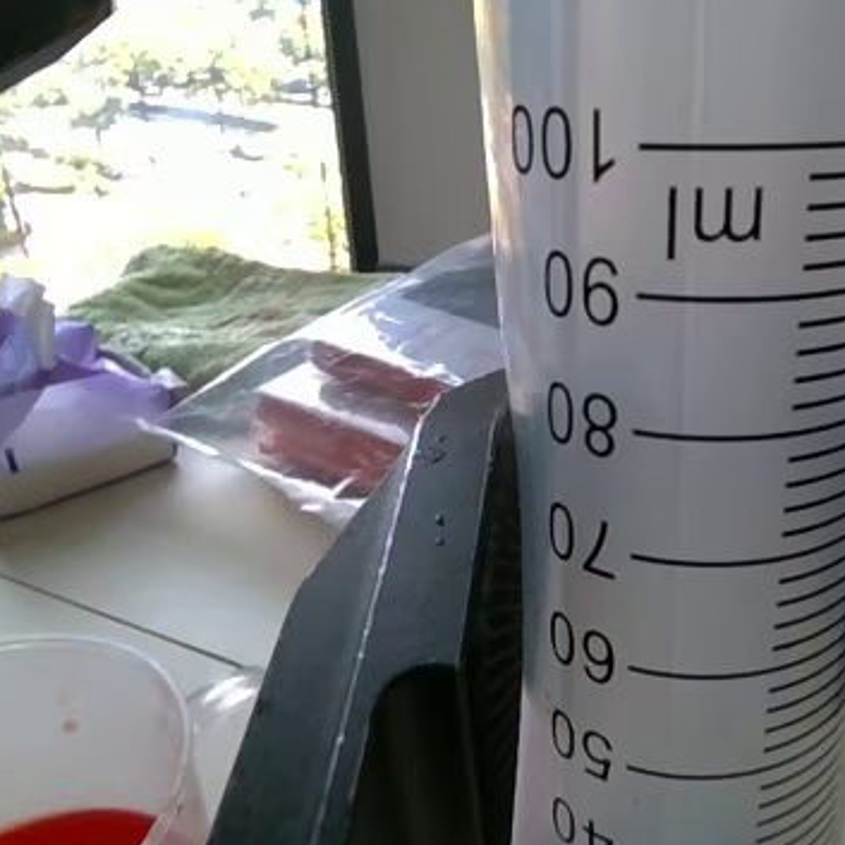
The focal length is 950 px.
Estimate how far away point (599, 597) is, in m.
0.07
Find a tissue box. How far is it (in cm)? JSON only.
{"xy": [37, 415], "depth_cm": 47.8}
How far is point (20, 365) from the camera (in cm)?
47.9
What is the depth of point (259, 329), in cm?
61.4
